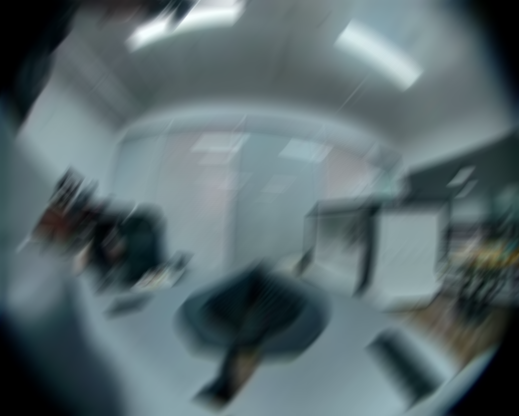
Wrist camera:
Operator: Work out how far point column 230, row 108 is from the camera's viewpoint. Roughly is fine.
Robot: Close to 1.5m.
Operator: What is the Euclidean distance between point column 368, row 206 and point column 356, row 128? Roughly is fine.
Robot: About 2.1m, straight-line.
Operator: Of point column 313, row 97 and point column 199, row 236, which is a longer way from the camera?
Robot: Point column 313, row 97 is farther.
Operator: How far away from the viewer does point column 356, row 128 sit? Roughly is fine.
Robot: It's 1.6m away.
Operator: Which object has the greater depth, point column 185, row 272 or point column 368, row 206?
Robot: Point column 185, row 272 is the more distant one.
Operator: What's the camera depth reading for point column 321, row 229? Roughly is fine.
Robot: The camera is 0.8m from point column 321, row 229.
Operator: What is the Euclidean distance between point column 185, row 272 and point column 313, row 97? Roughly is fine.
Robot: I get 3.2m.
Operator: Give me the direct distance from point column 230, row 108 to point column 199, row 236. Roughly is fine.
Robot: About 1.8m.
